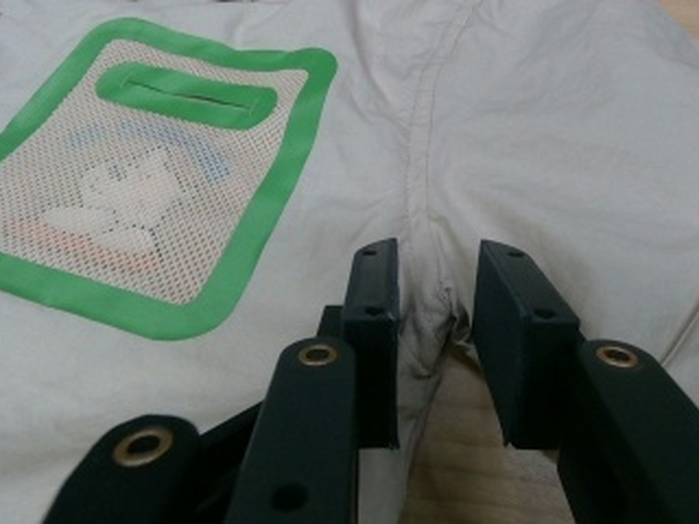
How far does the camera sit from pixel <433, 308>? Around 9.4 cm.
How far does the camera sit from pixel <553, 125>? Around 12.4 cm.
How far does the camera sit from pixel <188, 359>? Around 10.7 cm.
